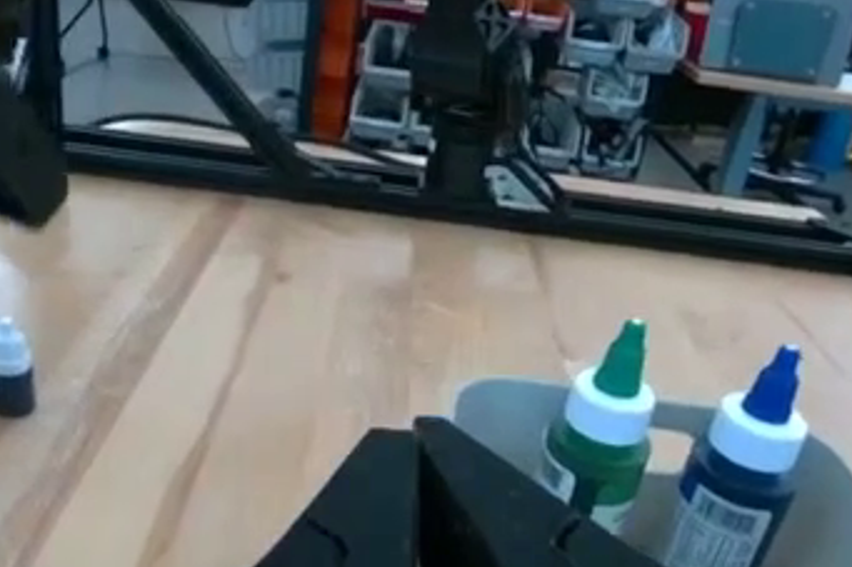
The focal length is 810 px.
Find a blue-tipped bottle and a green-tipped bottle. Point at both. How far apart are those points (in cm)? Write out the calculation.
Blue-tipped bottle: pixel (738, 493), depth ~ 26.6 cm
Green-tipped bottle: pixel (598, 445), depth ~ 26.9 cm
Offset in the image plane ~ 4.8 cm
Depth offset = 26.9 - 26.6 = 0.3 cm
Total distance = sqrt(offset in the image plane**2 + depth offset**2) = sqrt(4.8**2 + 0.3**2) = 4.8 cm
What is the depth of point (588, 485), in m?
0.273
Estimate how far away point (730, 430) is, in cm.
26.6
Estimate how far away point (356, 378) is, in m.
0.447
